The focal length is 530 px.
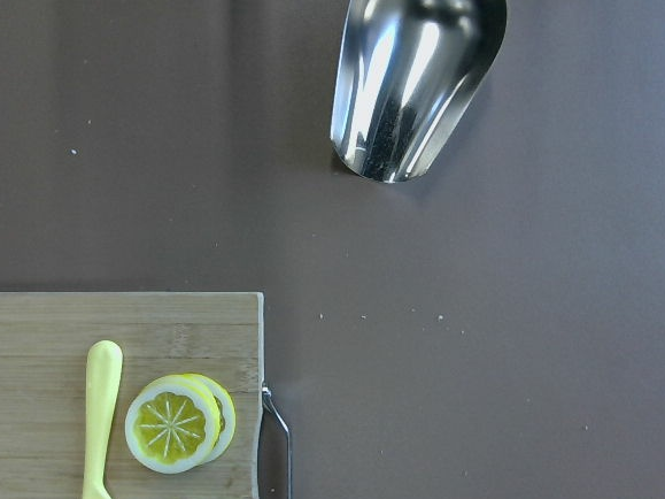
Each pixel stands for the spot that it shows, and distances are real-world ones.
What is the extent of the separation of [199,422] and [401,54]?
267mm

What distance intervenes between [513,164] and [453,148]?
4.2 centimetres

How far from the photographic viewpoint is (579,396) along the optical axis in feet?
1.175

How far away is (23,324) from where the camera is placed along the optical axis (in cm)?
34.9

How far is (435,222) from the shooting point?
1.190 feet

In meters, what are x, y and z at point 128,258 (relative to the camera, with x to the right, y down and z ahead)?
(-0.141, 0.006, 0.365)

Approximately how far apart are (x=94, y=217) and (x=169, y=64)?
0.118m

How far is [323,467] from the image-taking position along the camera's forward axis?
0.359 m

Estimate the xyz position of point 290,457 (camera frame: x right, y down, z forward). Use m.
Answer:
(-0.029, 0.140, 0.357)

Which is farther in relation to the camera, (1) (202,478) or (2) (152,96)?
(2) (152,96)

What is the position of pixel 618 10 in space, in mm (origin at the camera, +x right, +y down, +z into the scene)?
(194, -162, 364)

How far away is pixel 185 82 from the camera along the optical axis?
0.368 metres

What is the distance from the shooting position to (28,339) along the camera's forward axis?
0.348 m

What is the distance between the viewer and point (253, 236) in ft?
1.196

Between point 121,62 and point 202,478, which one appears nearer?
point 202,478

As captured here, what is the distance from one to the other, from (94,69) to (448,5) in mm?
243

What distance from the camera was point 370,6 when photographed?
0.333 meters

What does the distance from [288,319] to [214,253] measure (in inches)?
2.69

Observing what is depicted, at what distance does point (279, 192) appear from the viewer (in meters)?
0.365
